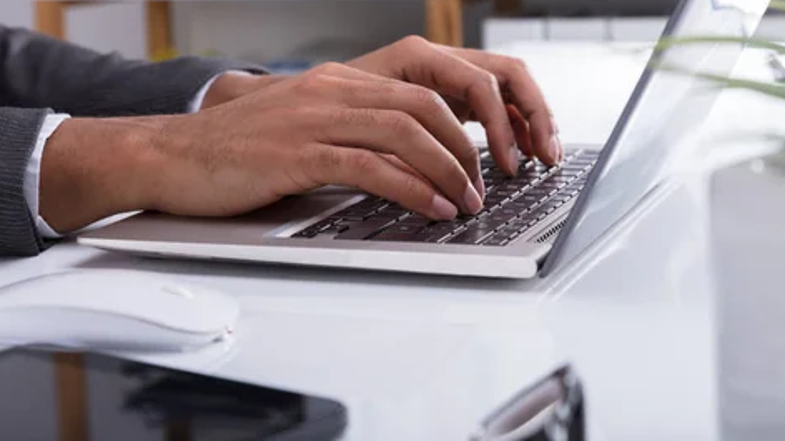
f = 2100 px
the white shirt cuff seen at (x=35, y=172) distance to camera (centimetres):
109.2
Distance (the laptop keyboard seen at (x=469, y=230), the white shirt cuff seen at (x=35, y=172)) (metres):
0.232
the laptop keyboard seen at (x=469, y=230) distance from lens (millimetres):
1047
